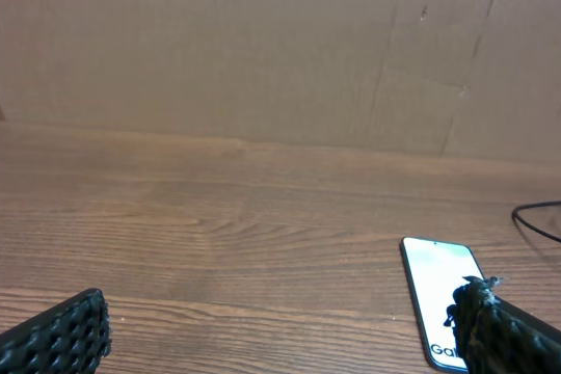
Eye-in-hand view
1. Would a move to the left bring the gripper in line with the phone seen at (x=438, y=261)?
no
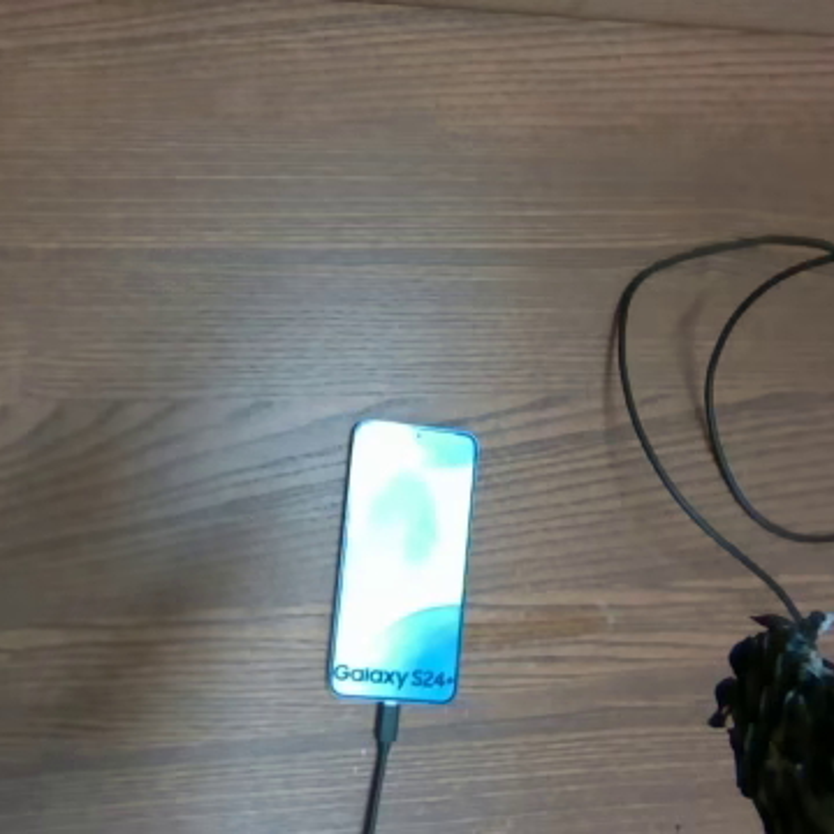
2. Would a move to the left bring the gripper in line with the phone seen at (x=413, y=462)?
no
